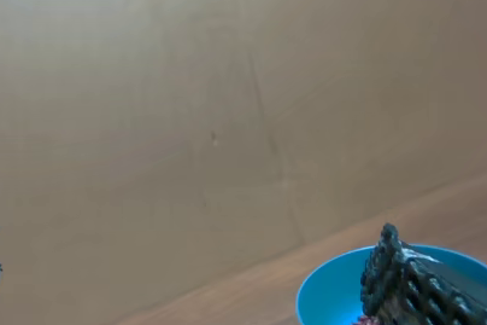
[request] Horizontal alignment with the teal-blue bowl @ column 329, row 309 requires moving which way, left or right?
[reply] Right.
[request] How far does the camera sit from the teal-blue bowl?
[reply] 39.1 cm.
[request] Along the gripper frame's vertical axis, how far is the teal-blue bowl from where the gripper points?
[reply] 27.5 cm down.
